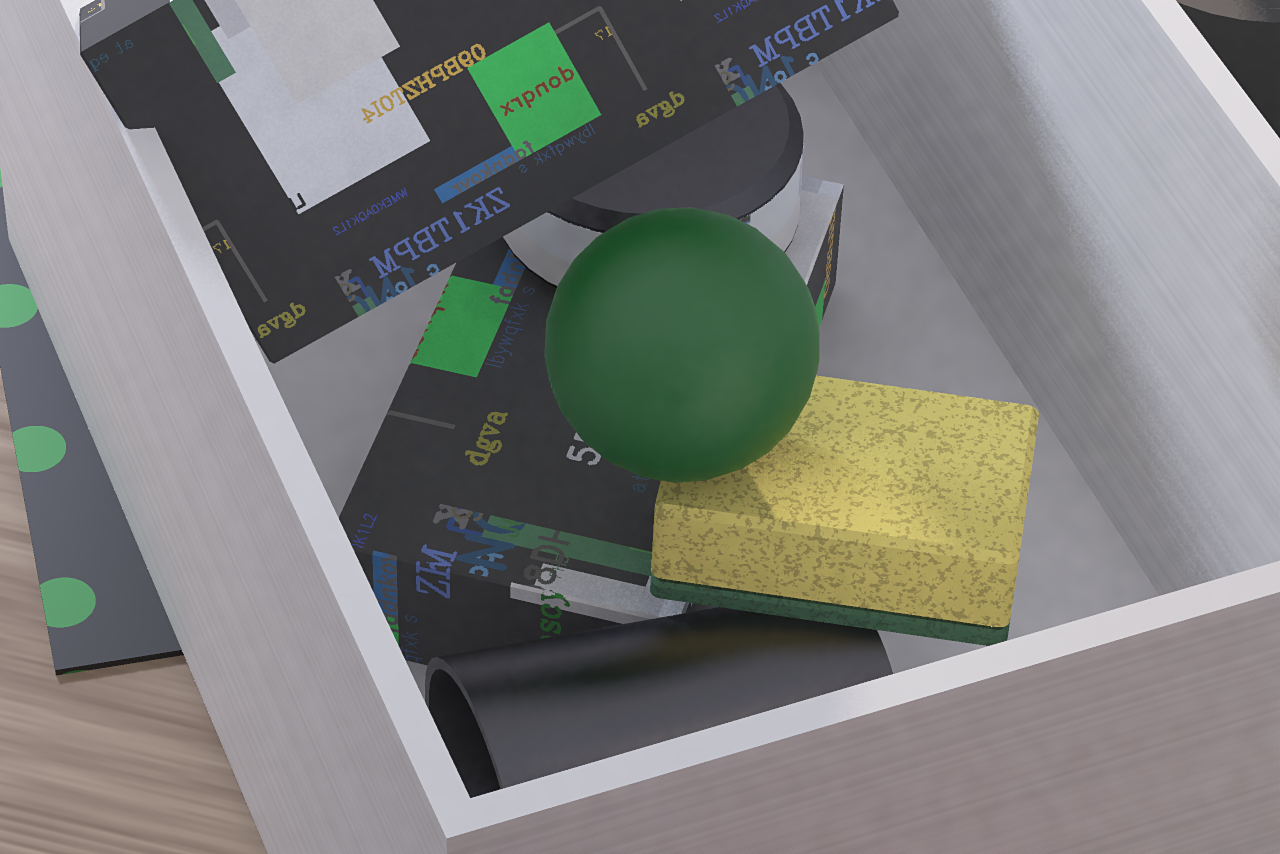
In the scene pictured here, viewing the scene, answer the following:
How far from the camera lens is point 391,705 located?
84.2cm

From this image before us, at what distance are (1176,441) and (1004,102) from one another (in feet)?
0.37

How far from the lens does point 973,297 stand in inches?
45.94

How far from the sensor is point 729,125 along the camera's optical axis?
43.54 inches

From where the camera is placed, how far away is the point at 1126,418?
1.08 meters

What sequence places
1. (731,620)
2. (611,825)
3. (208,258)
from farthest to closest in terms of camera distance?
(731,620) > (208,258) > (611,825)

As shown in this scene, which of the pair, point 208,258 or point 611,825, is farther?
point 208,258

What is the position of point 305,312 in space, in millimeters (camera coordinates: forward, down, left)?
(986, -28, 82)

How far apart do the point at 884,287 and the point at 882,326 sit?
1.6 centimetres

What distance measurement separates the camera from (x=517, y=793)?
0.83 meters

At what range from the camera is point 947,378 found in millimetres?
1149

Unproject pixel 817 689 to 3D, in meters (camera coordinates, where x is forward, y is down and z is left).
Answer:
(0.994, 0.065, -0.044)

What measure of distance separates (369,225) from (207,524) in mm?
83

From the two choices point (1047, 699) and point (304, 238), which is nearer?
point (1047, 699)

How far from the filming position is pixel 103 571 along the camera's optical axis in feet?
3.59

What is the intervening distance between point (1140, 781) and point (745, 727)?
0.11 m

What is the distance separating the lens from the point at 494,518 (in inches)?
41.41
